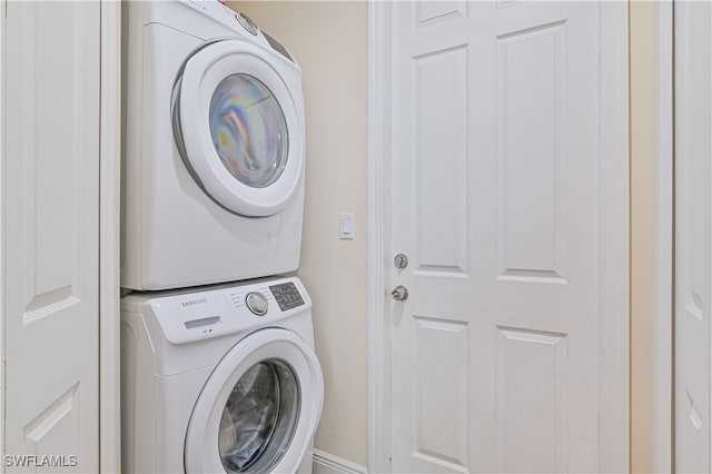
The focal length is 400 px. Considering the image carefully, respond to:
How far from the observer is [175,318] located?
3.36 ft

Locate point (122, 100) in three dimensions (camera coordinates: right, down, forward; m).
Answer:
(-0.63, -0.37, 1.07)

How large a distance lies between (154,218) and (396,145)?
0.92m

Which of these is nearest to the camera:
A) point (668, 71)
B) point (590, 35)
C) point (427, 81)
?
point (668, 71)

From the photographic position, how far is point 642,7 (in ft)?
3.81

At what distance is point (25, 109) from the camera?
0.65 meters

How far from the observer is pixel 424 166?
1509 millimetres

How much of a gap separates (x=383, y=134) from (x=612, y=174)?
2.58ft

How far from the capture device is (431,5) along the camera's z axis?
1511mm

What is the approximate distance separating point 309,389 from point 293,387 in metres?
0.06

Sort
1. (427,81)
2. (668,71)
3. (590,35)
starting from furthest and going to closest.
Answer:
1. (427,81)
2. (590,35)
3. (668,71)

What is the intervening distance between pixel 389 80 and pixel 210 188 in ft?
2.81

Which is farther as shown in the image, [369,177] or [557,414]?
[369,177]

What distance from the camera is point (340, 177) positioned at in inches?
64.8

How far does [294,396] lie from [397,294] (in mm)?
527

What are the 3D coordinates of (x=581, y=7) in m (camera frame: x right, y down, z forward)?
(0.71, -0.73, 1.25)

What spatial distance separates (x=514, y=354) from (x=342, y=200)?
86 centimetres

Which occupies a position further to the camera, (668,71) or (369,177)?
(369,177)

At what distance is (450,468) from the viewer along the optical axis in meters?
1.47

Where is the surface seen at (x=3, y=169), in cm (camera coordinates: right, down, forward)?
(-53, -10, 60)

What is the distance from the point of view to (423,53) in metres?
1.51

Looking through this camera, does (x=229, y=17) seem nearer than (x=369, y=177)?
Yes

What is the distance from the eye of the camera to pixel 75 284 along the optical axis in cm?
82
